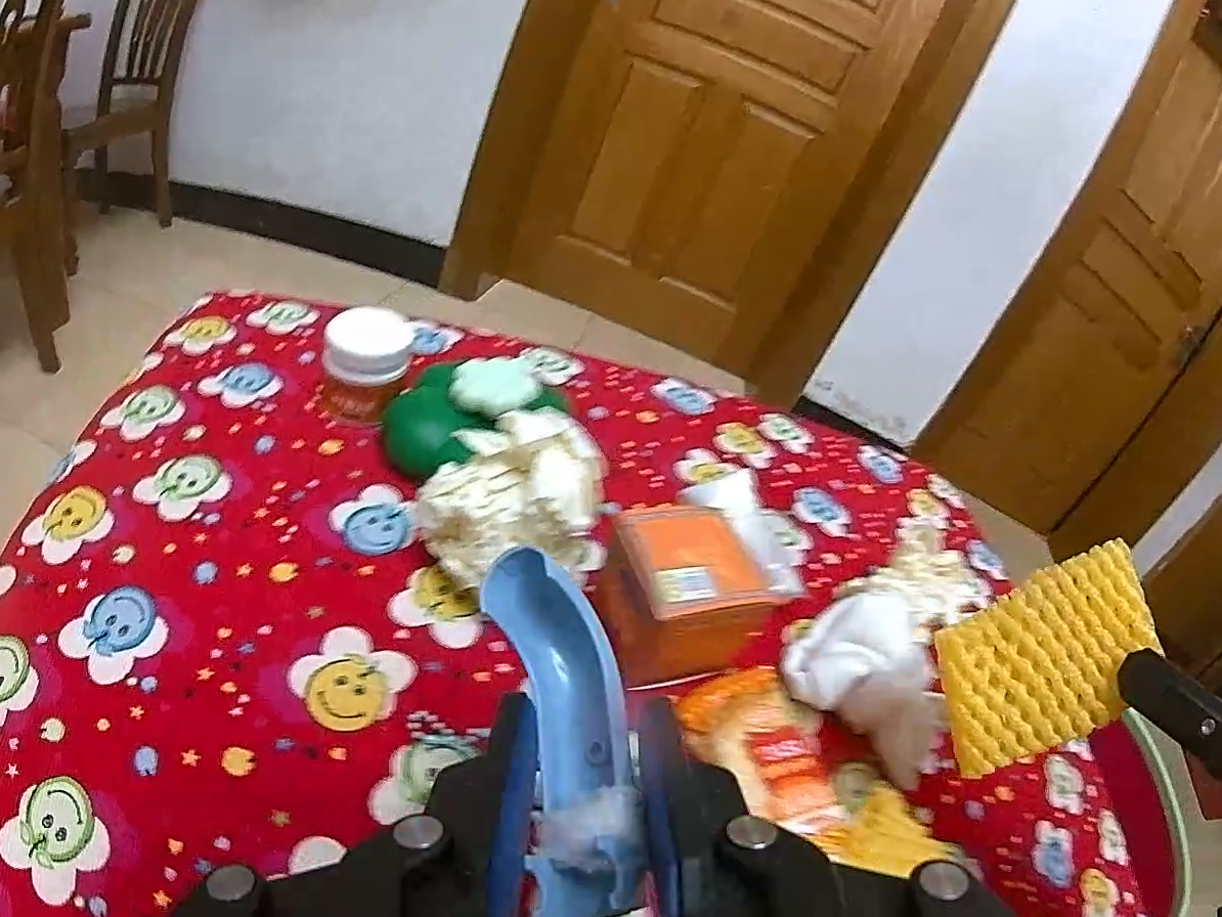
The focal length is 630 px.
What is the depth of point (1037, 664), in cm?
15.9
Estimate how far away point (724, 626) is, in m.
0.21
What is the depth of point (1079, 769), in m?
0.27
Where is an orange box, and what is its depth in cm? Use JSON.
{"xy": [684, 593], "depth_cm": 19.5}
